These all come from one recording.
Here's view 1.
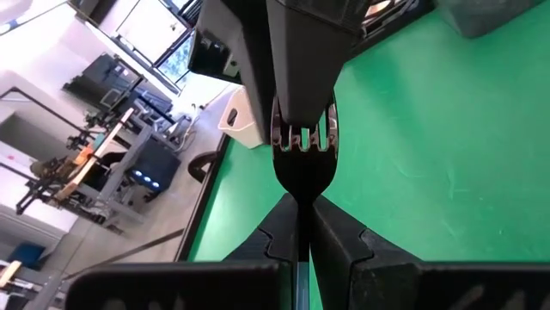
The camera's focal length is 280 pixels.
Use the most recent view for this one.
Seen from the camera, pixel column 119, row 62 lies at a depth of 3.828 meters.
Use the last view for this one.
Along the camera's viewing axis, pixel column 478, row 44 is 0.351 meters out.
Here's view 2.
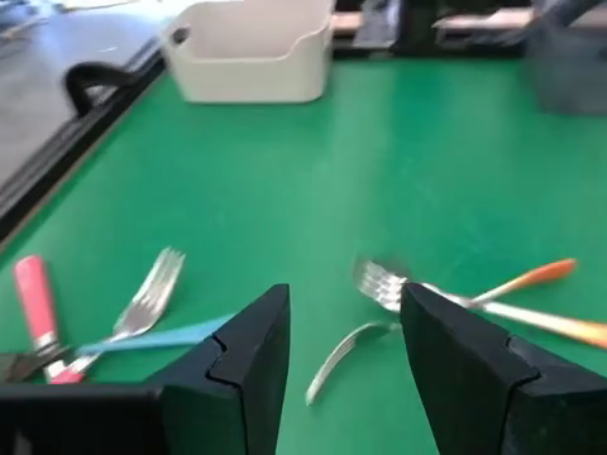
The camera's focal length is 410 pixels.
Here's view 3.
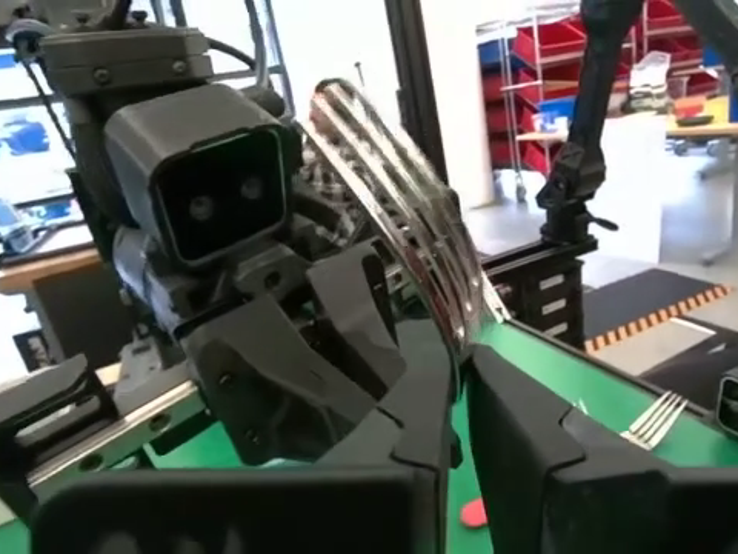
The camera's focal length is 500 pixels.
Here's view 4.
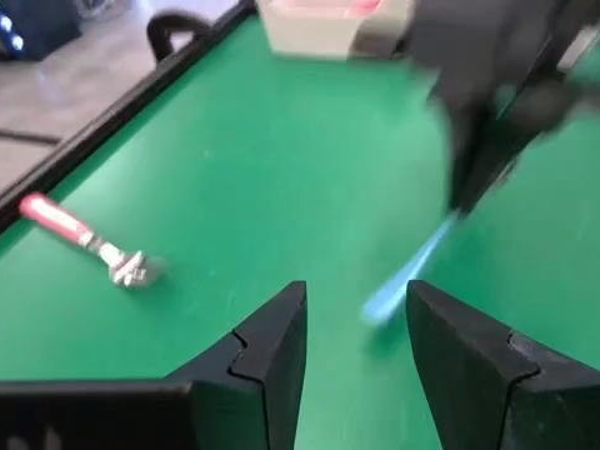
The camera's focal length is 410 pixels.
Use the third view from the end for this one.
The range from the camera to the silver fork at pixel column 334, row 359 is 0.254 meters.
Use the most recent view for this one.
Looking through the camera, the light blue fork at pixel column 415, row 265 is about 0.270 meters away.
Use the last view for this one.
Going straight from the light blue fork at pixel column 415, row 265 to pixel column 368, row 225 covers 0.050 meters.
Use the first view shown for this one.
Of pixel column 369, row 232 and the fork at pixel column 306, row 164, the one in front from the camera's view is pixel column 369, row 232.
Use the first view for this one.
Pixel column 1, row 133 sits 3.743 meters from the camera.
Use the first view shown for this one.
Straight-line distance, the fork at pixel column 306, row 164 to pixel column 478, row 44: 0.385 meters.
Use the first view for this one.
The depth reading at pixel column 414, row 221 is 0.270 meters.
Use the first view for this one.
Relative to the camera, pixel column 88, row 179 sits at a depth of 3.076 meters.
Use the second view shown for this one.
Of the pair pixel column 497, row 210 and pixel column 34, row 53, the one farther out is pixel column 34, row 53.
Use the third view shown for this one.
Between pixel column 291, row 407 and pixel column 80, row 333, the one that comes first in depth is pixel column 291, row 407.
